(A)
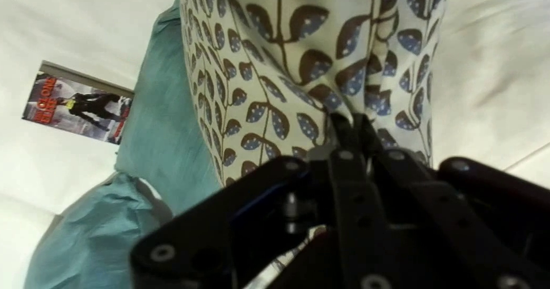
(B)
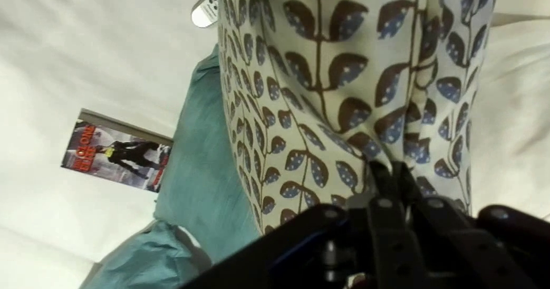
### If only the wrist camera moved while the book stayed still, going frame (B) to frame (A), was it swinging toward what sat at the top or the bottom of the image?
the bottom

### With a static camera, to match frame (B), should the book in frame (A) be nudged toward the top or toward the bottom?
toward the bottom

